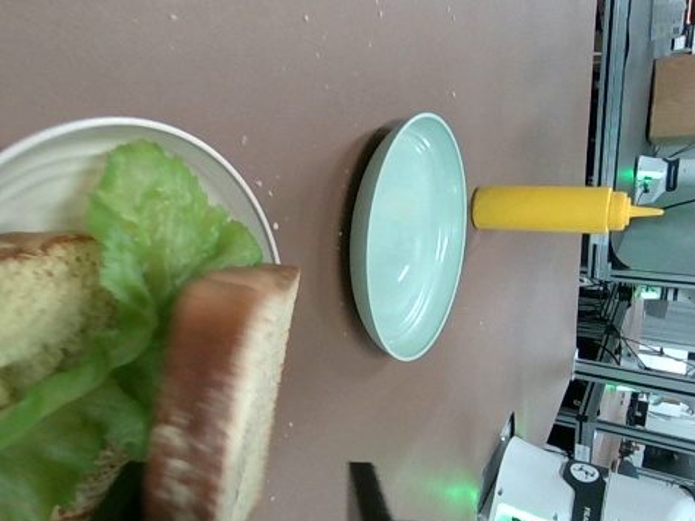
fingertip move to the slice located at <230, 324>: left 0 cm, up 5 cm, back 2 cm
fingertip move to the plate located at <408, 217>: right 12 cm, up 8 cm, forward 33 cm
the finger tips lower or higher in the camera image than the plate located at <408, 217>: lower
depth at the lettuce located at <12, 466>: 18 cm
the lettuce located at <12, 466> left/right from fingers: left 8 cm
